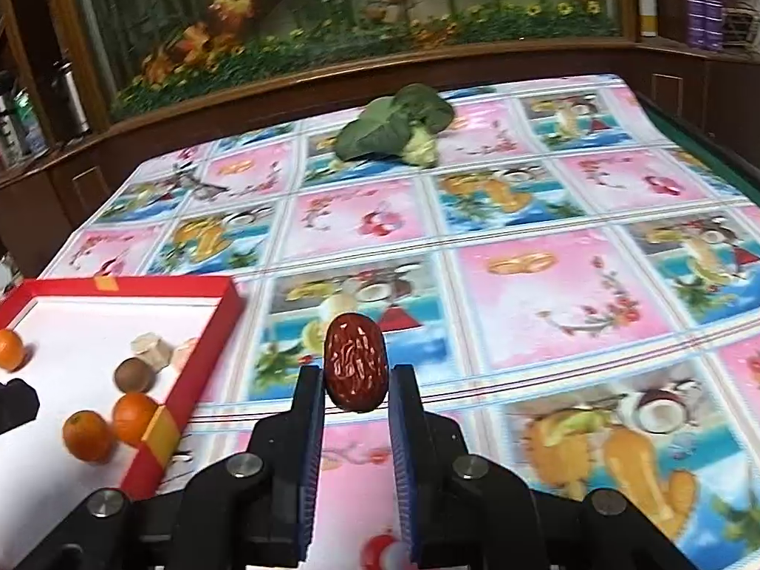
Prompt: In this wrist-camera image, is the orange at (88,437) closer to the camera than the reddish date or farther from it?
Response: Farther.

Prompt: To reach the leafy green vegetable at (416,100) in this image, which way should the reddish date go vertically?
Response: Up.

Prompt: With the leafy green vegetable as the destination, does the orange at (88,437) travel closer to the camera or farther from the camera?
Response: Farther.

